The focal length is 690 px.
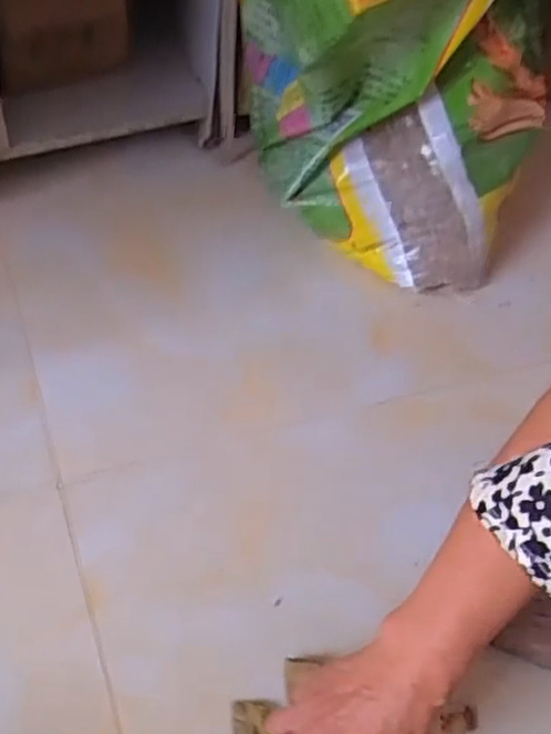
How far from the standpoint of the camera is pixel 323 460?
0.658 metres

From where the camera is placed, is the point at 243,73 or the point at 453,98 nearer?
the point at 453,98

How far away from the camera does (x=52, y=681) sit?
50.2 cm

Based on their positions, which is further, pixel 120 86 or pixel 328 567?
pixel 120 86

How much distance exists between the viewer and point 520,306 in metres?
0.787

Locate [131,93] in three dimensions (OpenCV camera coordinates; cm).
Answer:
(-18.1, -31.6, 86.3)

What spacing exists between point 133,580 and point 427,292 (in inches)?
16.98

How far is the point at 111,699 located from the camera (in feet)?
1.650

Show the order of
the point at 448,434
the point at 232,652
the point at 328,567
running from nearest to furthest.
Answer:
1. the point at 232,652
2. the point at 328,567
3. the point at 448,434

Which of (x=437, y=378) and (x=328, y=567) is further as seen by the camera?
(x=437, y=378)

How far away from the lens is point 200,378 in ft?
2.285

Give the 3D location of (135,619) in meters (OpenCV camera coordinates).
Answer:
(-0.118, 0.213, 0.542)

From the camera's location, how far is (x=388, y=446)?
0.676 metres

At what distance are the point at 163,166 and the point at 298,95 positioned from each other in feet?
0.593

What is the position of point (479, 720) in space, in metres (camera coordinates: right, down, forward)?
(0.150, 0.269, 0.525)

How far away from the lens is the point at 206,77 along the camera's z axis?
0.857 metres

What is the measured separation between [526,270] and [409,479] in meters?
0.294

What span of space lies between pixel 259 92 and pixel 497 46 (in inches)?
8.92

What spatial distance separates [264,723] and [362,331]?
41.6 centimetres

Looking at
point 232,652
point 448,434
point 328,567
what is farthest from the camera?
point 448,434

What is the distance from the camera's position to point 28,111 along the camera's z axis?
85.4cm

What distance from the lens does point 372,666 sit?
45.4 centimetres

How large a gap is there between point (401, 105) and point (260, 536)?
437mm
